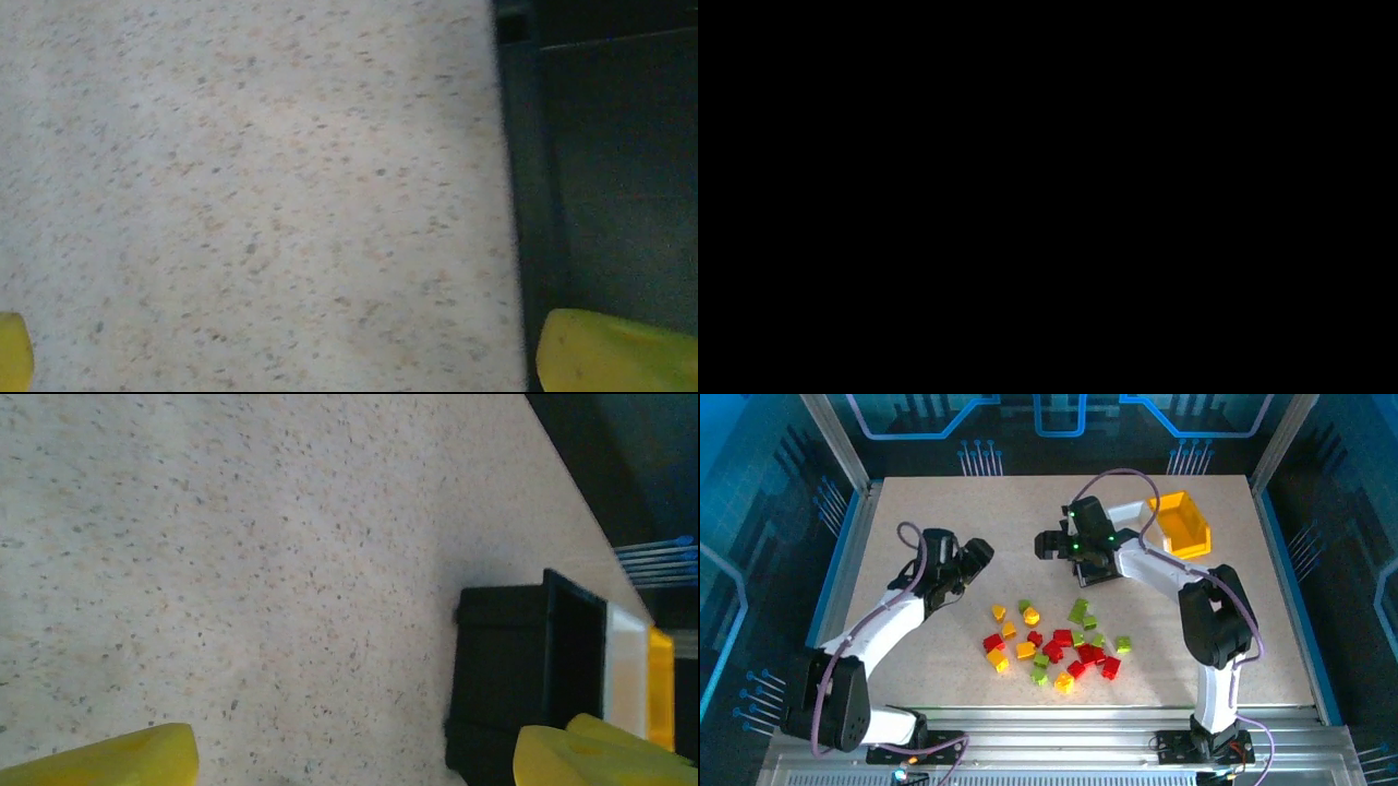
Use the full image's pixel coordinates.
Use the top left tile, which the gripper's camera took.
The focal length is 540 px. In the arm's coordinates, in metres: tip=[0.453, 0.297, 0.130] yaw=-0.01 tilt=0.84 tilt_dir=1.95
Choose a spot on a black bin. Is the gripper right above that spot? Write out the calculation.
Black bin: at (614, 149)
Where the gripper would land: (406, 321)
Gap right in the picture ≈ 0.074 m
Gap up in the picture ≈ 0.054 m
Picture right, in the arm's axes = (cos(yaw), sin(yaw)) = (cos(-0.01), sin(-0.01)) = (1.000, -0.010)
Picture up, in the arm's axes = (-sin(yaw), cos(yaw)) = (0.010, 1.000)
Move = gap right * picture right + gap up * picture up = 0.074 * (1.000, -0.010) + 0.054 * (0.010, 1.000) = (0.075, 0.053) m
Goal = tip + move = (0.453, 0.297) + (0.075, 0.053) = (0.528, 0.350) m
Distance to move = sqrt(0.075^2 + 0.053^2) = 0.092 m
Lined up (within 0.02 m)? 0.092 >= 0.02, so no
